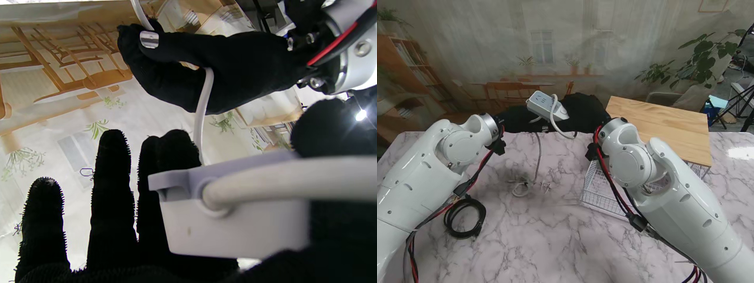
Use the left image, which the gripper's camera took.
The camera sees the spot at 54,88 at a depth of 0.577 m.
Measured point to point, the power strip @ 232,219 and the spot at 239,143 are 0.905 m apart.
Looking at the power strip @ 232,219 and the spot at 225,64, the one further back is the spot at 225,64.
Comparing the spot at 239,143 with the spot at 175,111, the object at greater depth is the spot at 239,143.
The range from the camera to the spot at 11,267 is 0.387 m.
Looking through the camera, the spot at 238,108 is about 1.052 m away.
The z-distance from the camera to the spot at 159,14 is 1.075 m.
